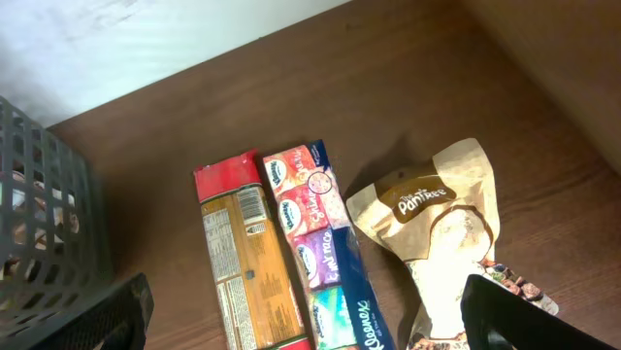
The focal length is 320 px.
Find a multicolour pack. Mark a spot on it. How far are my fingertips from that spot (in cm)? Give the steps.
Where the fingertips would meet: pixel (307, 289), depth ≈ 9.5 cm
Multicolour pack: pixel (345, 315), depth ≈ 28.3 cm
Forward = object depth - fingertip depth = 28.3 - 9.5 = 18.8 cm
Right of the fingertips ≈ 3.5 cm
Down from the fingertips ≈ 9.2 cm
Distance = √(forward² + right² + down²) = √(18.8² + 3.5² + 9.2²) = 21.2 cm
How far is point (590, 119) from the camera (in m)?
0.373
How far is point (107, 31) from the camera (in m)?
0.440
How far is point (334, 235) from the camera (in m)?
0.316
